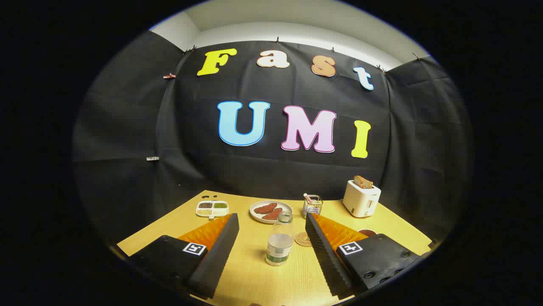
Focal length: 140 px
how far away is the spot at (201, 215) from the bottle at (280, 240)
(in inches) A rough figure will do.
16 in

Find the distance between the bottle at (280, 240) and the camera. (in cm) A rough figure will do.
25 cm

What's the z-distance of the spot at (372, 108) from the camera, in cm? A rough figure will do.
87 cm

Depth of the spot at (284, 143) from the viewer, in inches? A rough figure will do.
32 in

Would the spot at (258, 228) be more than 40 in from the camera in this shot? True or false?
false

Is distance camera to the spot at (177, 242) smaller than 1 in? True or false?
false

